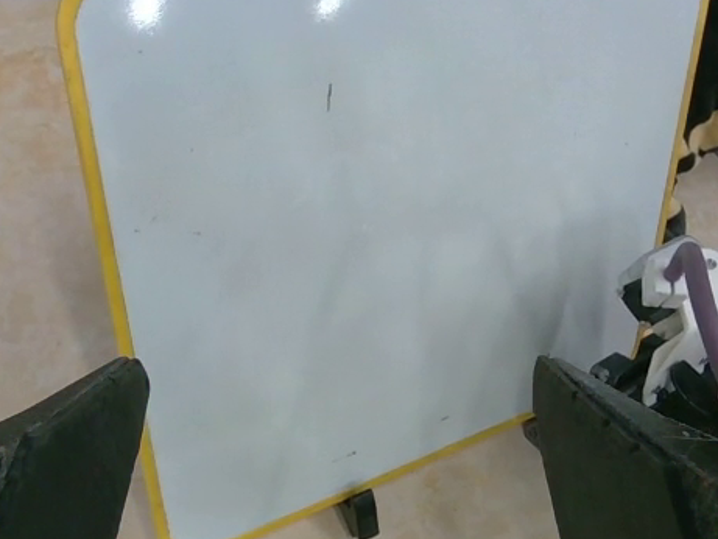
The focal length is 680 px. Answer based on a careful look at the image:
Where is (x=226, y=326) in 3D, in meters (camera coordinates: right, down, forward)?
(-0.058, 0.025, 0.293)

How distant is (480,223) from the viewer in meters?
0.353

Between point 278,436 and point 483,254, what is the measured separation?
0.144 metres

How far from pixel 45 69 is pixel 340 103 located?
34.9 cm

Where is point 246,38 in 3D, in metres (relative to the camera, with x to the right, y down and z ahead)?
(-0.042, -0.086, 0.252)

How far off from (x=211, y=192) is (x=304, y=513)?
0.191m

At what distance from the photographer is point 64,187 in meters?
0.464

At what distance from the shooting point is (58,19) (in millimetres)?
219

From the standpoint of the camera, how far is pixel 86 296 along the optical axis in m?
0.422

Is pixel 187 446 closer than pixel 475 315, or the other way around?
pixel 187 446

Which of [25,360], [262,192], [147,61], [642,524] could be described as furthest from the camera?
[25,360]

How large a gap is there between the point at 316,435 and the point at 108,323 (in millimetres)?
162

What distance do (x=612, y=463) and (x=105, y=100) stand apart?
204mm

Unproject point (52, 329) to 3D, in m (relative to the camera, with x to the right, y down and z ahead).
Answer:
(-0.188, 0.037, 0.403)

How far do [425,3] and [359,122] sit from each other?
2.23 inches

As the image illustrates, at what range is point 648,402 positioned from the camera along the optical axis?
1.146 feet

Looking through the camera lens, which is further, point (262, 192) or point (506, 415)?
point (506, 415)

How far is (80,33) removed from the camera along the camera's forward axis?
0.730ft

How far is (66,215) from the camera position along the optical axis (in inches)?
17.79

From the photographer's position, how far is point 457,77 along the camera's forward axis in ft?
1.016

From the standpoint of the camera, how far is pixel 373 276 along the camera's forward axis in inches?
12.90

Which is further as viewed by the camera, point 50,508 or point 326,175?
point 326,175

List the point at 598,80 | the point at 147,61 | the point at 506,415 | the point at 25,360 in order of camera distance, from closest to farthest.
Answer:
1. the point at 147,61
2. the point at 598,80
3. the point at 25,360
4. the point at 506,415
